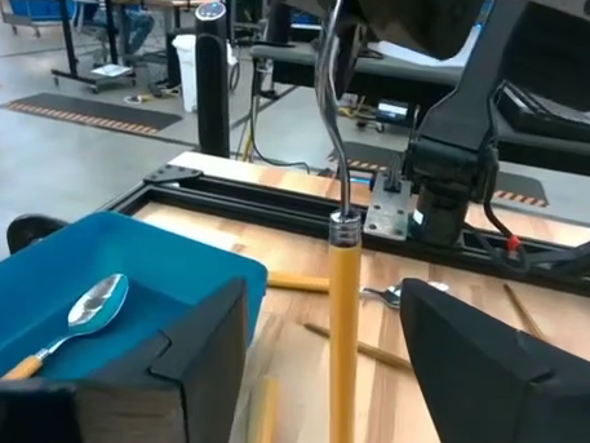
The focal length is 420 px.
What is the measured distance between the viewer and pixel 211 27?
5.329 feet

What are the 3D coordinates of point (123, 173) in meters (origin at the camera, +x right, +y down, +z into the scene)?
(-1.074, -0.298, 2.586)

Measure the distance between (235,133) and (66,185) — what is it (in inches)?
52.00

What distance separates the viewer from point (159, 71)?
4345 millimetres

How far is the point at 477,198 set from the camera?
44.3 cm

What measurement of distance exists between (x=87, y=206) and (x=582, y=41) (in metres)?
2.397

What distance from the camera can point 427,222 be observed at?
0.477m

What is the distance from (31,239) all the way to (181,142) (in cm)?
277.4

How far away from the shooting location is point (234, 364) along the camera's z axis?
8.6 cm

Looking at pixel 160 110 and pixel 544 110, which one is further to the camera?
pixel 160 110

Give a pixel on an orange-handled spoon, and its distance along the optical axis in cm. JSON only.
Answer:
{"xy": [92, 308], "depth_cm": 34.3}

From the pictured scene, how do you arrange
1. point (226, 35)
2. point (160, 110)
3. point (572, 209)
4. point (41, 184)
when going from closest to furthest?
point (226, 35) → point (41, 184) → point (572, 209) → point (160, 110)

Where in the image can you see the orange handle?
(342, 323)

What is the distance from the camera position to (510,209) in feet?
8.402

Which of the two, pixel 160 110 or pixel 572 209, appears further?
pixel 160 110

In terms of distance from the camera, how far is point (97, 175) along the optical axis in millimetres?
2533

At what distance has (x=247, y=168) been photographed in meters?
0.646

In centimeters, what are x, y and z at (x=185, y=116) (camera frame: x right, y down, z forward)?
(-94.9, -90.2, 358.8)

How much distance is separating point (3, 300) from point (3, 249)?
6.089ft
